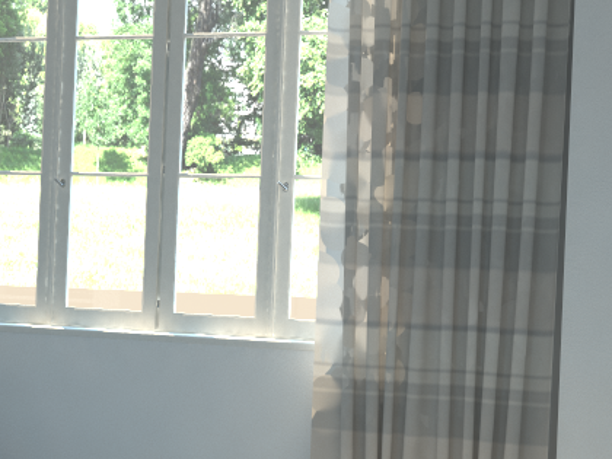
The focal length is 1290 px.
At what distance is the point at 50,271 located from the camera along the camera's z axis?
5.81 meters

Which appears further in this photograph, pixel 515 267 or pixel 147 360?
pixel 147 360

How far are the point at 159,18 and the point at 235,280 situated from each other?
1.20 metres

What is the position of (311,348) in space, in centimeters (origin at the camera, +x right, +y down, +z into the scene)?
(2, 49, 526)

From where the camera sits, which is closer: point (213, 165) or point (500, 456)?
point (500, 456)

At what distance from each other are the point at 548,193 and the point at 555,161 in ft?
0.41

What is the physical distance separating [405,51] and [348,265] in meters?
0.87

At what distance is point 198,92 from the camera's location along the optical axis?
18.4 ft

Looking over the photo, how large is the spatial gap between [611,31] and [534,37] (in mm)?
293

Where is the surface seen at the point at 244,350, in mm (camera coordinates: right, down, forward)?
(-257, 504, 5368)

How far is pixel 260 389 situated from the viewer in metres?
5.34

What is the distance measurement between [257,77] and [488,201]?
119 cm

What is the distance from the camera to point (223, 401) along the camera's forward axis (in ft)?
17.7

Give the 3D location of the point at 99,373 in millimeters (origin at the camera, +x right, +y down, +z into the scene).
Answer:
(-891, 625, 5602)

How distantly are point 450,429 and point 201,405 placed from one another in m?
1.10

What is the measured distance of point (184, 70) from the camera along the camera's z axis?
564cm

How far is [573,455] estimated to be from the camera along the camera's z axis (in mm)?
4755

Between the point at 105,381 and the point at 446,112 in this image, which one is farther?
the point at 105,381

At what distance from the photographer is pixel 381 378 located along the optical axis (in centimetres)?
509

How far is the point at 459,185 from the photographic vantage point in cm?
502

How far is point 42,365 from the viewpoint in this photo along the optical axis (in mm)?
5701
